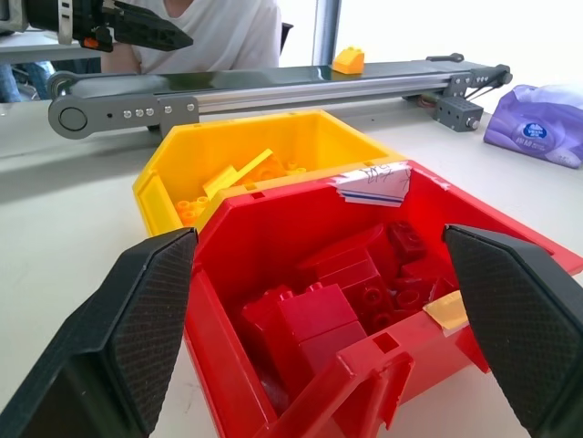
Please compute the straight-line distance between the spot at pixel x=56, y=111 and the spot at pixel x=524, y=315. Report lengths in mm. 383
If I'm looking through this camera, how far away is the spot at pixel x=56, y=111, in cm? 32.7
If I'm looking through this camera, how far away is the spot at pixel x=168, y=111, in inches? 15.2
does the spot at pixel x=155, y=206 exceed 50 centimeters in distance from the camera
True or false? false
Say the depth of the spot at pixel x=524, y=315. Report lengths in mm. 69
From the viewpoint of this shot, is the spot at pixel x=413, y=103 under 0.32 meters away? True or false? false
